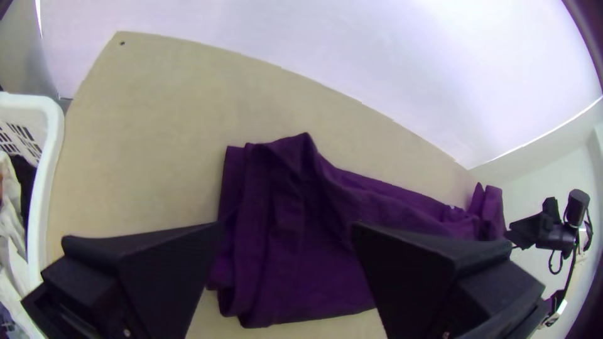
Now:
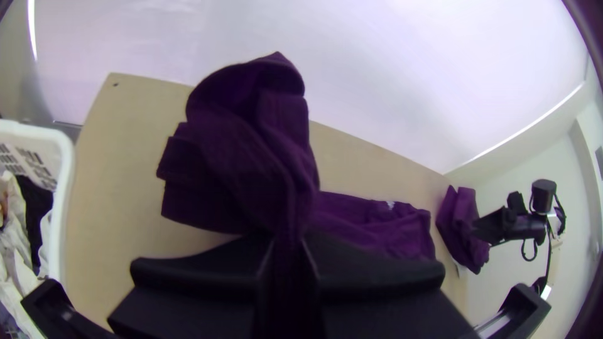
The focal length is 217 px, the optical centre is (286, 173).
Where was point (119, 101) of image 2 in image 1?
[125, 62]
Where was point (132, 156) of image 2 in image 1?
[134, 125]
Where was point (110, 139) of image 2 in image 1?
[110, 105]
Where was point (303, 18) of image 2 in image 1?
out of view
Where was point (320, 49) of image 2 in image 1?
[361, 21]
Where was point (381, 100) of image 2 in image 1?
[418, 84]
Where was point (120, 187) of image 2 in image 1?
[117, 165]
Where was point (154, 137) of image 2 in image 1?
[164, 103]
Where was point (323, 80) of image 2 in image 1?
[360, 56]
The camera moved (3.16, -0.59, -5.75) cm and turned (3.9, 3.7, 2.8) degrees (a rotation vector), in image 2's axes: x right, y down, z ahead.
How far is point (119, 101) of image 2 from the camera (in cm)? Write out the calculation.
Match in image 1: (125, 62)
Lens distortion: too large to triangulate
Estimated depth ≈ 23.0 cm
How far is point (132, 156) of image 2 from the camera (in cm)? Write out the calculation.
Match in image 1: (134, 125)
Lens distortion: too large to triangulate
Estimated depth ≈ 22.1 cm
